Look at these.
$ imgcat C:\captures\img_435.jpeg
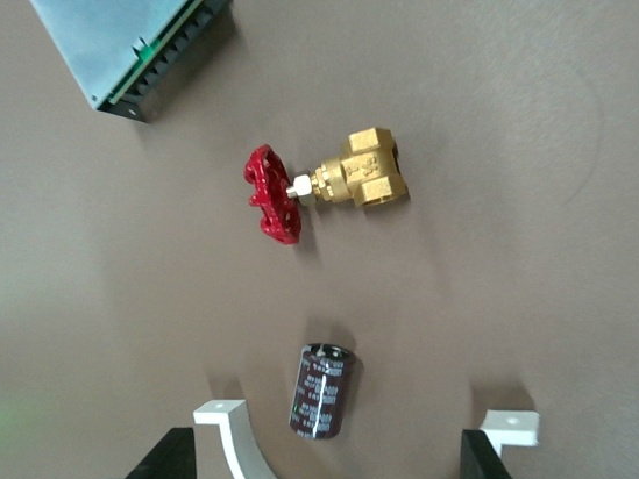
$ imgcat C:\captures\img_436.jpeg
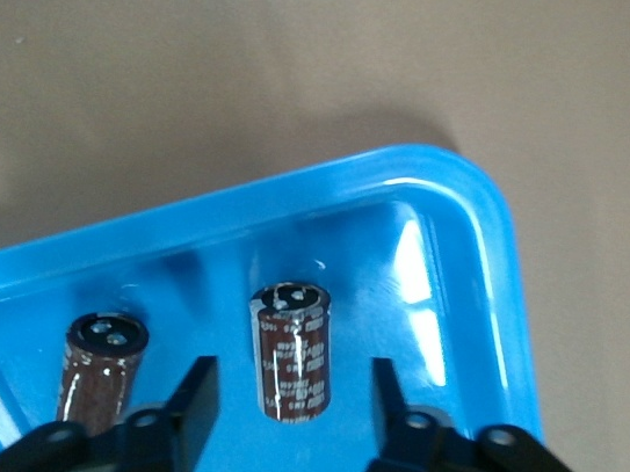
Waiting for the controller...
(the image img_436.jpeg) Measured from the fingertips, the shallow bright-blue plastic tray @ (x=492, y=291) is 8.0 centimeters away.
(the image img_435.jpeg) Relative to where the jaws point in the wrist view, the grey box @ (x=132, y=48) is 18.2 centimeters up.
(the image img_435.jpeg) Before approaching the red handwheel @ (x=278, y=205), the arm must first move 2.8 centimeters left and 9.6 centimeters up.
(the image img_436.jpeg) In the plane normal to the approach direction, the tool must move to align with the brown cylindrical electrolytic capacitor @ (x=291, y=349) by 0.0 centimeters left and 2.0 centimeters up.
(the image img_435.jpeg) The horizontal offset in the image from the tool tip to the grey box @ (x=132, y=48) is 11.1 centimeters left.
